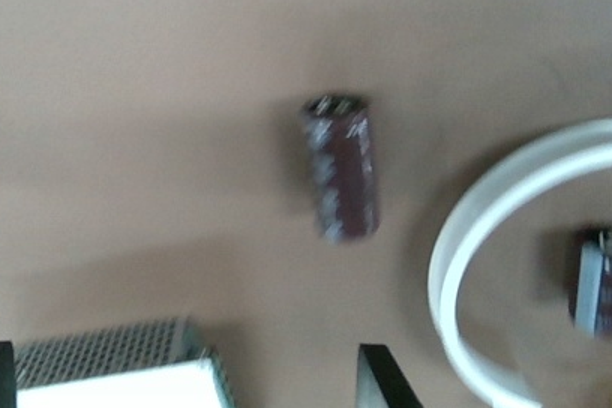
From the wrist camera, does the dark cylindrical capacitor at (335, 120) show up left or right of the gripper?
Hmm, right.
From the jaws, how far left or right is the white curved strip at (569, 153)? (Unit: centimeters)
Looks like 16.1 centimeters right.
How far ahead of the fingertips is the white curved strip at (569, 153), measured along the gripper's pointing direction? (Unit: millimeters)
93 millimeters or so.
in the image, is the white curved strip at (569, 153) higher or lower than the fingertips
The white curved strip at (569, 153) is higher in the image.
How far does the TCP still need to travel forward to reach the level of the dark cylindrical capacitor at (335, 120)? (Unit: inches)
Still 3.5 inches.
